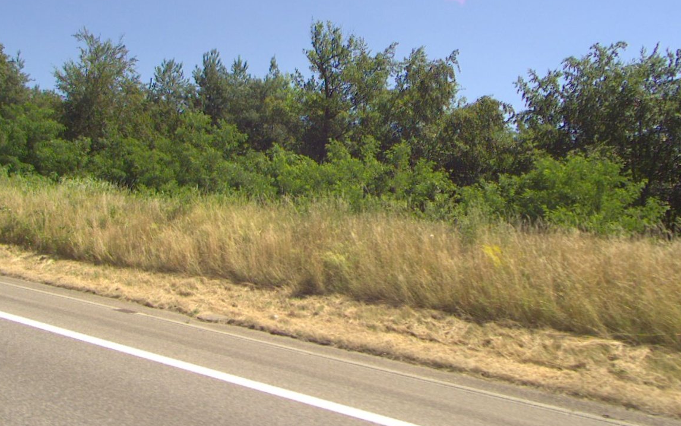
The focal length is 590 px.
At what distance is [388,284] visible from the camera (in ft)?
41.2

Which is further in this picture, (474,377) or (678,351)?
(678,351)

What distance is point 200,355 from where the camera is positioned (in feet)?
26.5

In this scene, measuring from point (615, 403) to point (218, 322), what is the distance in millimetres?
7140

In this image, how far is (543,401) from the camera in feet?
26.9

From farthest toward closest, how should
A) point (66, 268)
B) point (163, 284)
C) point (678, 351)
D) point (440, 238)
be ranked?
point (66, 268)
point (163, 284)
point (440, 238)
point (678, 351)

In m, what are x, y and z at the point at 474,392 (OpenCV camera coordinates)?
(1.87, 2.43, 8.22)

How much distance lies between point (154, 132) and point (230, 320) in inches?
1199

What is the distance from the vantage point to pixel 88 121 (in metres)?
48.7

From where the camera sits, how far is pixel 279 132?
41.0 meters

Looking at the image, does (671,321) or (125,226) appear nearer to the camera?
(671,321)

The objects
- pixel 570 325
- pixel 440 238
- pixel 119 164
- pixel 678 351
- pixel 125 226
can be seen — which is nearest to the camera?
pixel 678 351

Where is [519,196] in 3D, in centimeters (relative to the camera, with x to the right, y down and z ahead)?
(813, -65, 2746)

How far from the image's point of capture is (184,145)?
38.1m

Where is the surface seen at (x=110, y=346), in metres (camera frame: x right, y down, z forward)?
(-3.30, 1.84, 8.12)

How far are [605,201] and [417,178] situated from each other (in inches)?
311

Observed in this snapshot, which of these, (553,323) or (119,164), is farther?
(119,164)

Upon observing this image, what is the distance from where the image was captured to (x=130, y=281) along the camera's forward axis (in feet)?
47.8

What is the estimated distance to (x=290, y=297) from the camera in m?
13.2

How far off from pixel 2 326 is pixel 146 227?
8.83m

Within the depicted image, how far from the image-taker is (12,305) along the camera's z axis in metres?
10.3

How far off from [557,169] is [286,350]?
19.5m

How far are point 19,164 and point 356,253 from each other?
1323 inches
